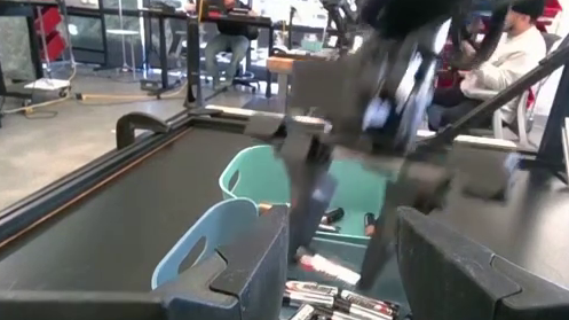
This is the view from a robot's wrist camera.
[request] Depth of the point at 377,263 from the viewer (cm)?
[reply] That's 23.7 centimetres.
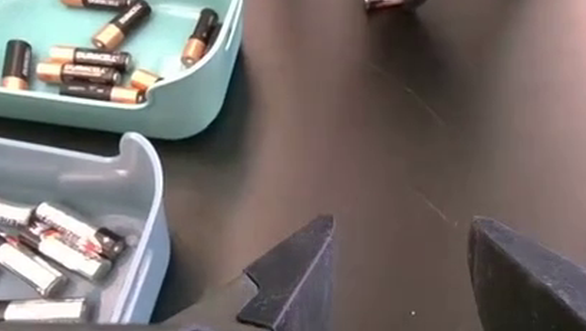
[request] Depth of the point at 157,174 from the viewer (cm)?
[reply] That's 22.2 centimetres.
